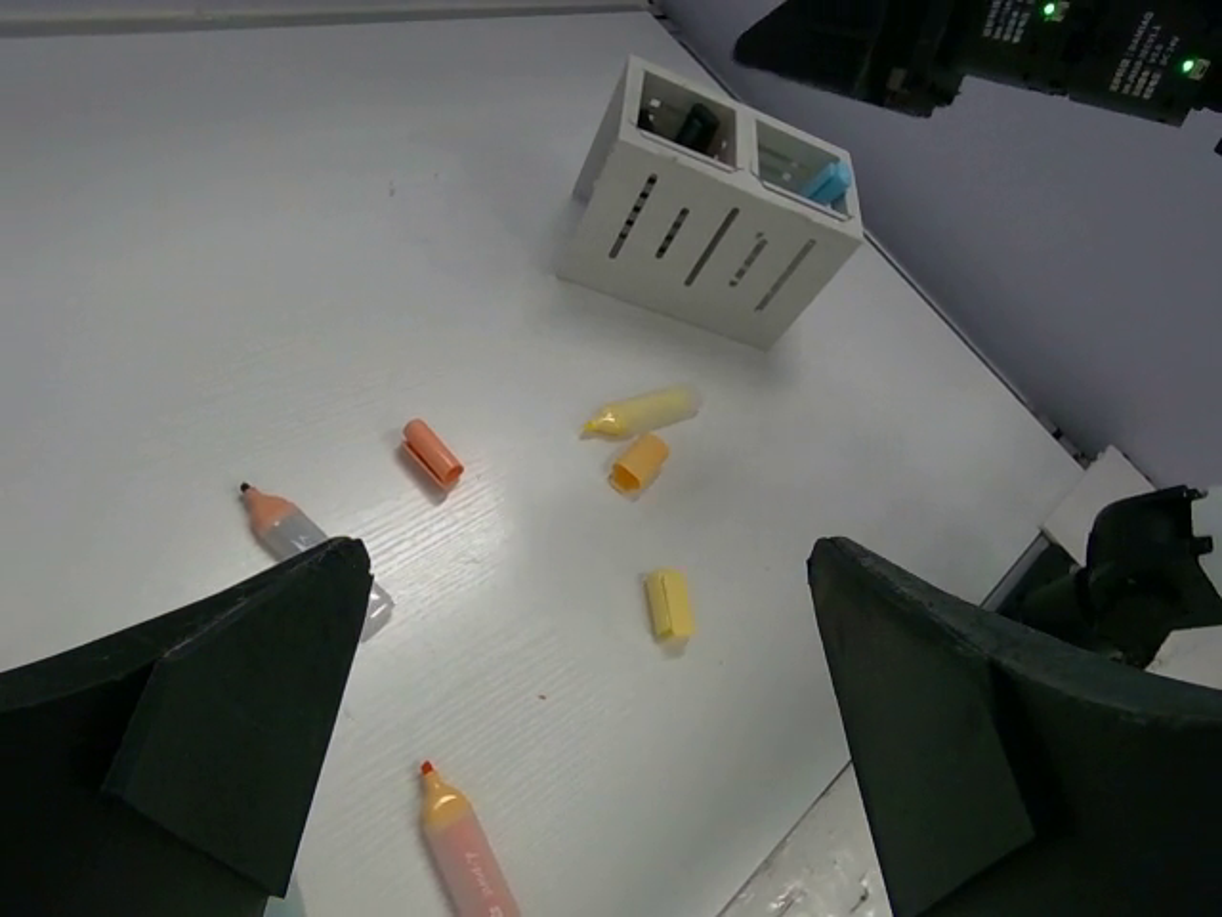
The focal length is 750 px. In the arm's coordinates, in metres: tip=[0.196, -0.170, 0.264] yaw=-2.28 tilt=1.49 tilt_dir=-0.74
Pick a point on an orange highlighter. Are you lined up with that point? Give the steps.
Orange highlighter: pixel (478, 887)
Where the gripper would land, going straight down: (404, 792)
Gap right in the image ~ 0.037 m
Gap up in the image ~ -0.039 m
Image right, in the arm's axes = (cos(yaw), sin(yaw)) = (cos(-2.28), sin(-2.28)) = (-0.651, -0.759)
Image up, in the arm's axes = (-sin(yaw), cos(yaw)) = (0.759, -0.651)
Move = gap right * image right + gap up * image up = 0.037 * (-0.651, -0.759) + (-0.039) * (0.759, -0.651) = (-0.054, -0.003) m
Target = tip + move = (0.196, -0.170) + (-0.054, -0.003) = (0.142, -0.173) m
Length of the move = sqrt((-0.054)**2 + (-0.003)**2) = 0.054 m
Lined up (within 0.02 m)? 0.054 >= 0.02, so no
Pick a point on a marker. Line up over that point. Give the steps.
Marker: pixel (281, 526)
Where the gripper would land, going straight down: (404, 792)
Gap right in the image ~ -0.082 m
Gap up in the image ~ 0.120 m
Image right, in the arm's axes = (cos(yaw), sin(yaw)) = (cos(-2.28), sin(-2.28)) = (-0.651, -0.759)
Image up, in the arm's axes = (-sin(yaw), cos(yaw)) = (0.759, -0.651)
Move = gap right * image right + gap up * image up = -0.082 * (-0.651, -0.759) + 0.120 * (0.759, -0.651) = (0.144, -0.016) m
Target = tip + move = (0.196, -0.170) + (0.144, -0.016) = (0.340, -0.186) m
Length of the move = sqrt(0.144**2 + (-0.016)**2) = 0.145 m
Lined up before the move (within 0.02 m)? 0.145 >= 0.02, so no
